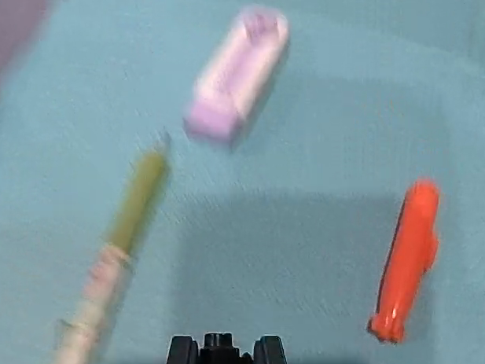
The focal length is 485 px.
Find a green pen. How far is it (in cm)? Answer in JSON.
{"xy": [111, 286], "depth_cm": 16.5}
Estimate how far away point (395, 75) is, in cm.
22.3
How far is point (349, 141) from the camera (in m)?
0.204
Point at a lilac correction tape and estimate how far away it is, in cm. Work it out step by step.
Location: (237, 73)
Endpoints: (209, 60), (266, 90)
Size in the image = √((266 - 209)² + (90 - 60)²) = 64 px
Physical size ≈ 2.8 cm
Distance from the camera = focal length × physical size / size in the image = 485 × 2.8 / 64 = 21.2 cm
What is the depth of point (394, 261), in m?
0.171
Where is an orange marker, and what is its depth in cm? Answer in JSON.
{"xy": [406, 258], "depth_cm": 17.0}
